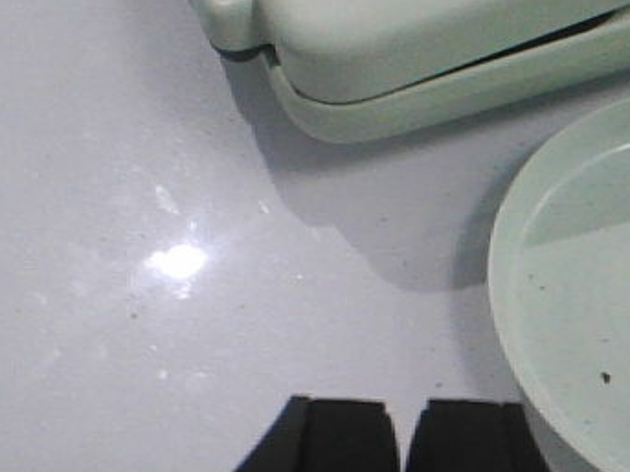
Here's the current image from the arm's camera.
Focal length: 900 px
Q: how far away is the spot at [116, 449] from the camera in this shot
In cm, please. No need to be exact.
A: Close to 35 centimetres.
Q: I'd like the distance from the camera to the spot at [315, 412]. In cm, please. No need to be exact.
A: Its depth is about 11 centimetres.
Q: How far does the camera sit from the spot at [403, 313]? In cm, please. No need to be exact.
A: Looks like 37 centimetres.
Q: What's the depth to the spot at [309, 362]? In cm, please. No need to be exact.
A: Close to 36 centimetres.
